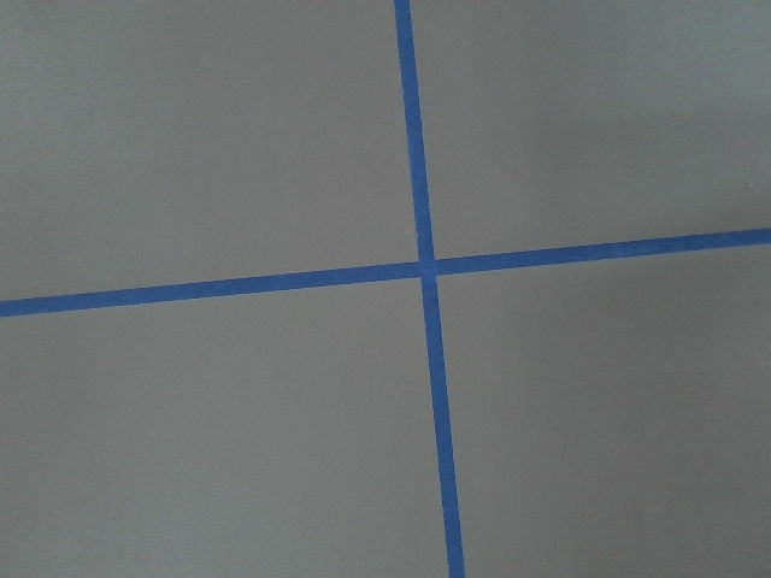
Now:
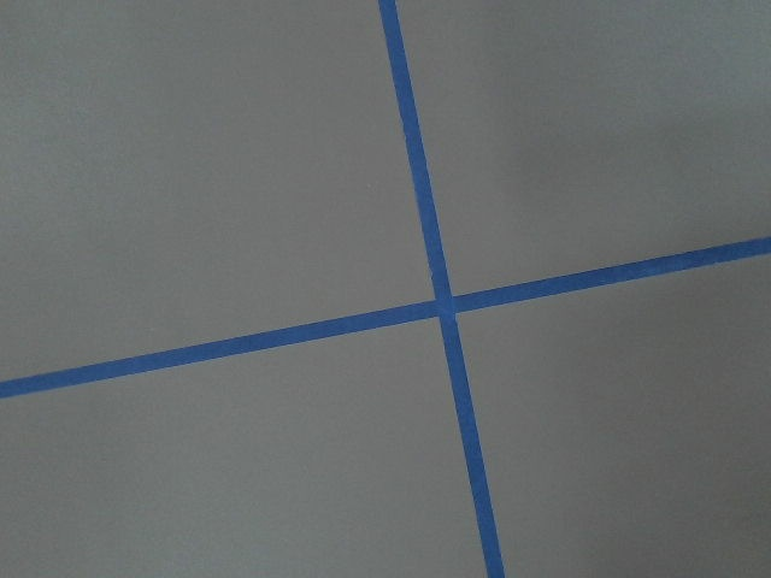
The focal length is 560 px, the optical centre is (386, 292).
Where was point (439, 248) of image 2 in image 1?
[426, 213]
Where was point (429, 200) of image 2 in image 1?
[422, 167]
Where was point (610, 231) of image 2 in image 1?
[587, 212]
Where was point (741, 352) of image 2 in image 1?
[696, 335]
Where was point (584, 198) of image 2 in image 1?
[567, 178]
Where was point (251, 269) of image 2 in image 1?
[246, 216]
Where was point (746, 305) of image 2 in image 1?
[705, 292]
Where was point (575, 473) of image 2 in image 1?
[533, 434]
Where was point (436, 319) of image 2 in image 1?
[418, 279]
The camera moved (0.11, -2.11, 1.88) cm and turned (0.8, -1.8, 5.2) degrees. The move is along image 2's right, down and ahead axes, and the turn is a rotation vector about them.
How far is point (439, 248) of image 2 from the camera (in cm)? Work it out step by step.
Same point in image 1: (426, 213)
Lens distortion: small
With the camera's turn undone = (426, 213) rotated by (-0.8, 1.8, -5.2) degrees = (437, 217)
Shift in y = 217 − 248 = -31 px
Pixels from centre = 217 − 292 = -75 px
Depth = (focal length × move down − pixels from centre × move ahead) / shift = (560 × (-2.11) − (-75) × 1.88) / (-31) = (-1181.6 − (-141)) / (-31) = -1040.6 / (-31) = 33.6 cm
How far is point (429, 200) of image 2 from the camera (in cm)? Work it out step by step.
Same point in image 1: (422, 167)
Lens distortion: small
With the camera's turn undone = (422, 167) rotated by (-0.8, 1.8, -5.2) degrees = (428, 171)
Shift in y = 171 − 200 = -29 px
Pixels from centre = 171 − 292 = -121 px
Depth = (focal length × move down − pixels from centre × move ahead) / shift = (560 × (-2.11) − (-121) × 1.88) / (-29) = (-1181.6 − (-227.48)) / (-29) = -954.12 / (-29) = 32.9 cm
